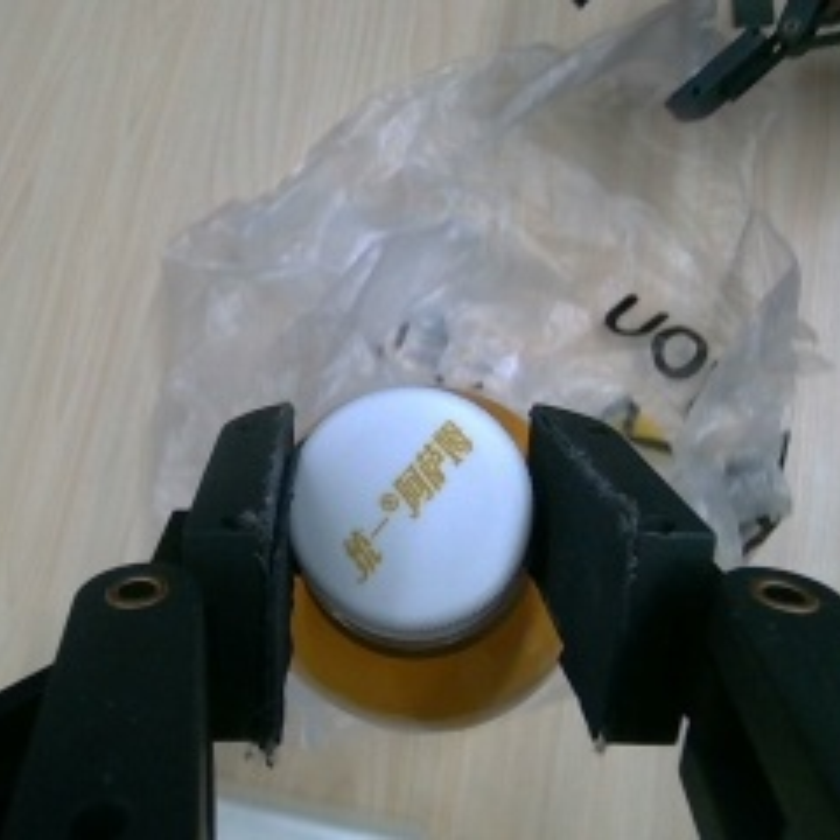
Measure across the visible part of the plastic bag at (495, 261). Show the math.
Real size ≈ 28.1 cm
Endpoints: (182, 231), (795, 291)
Size in the image = √((795 − 182)² + (291 − 231)²) = 616 px
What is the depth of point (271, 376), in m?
0.386
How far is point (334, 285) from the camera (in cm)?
38.7
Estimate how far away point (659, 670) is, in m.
0.076
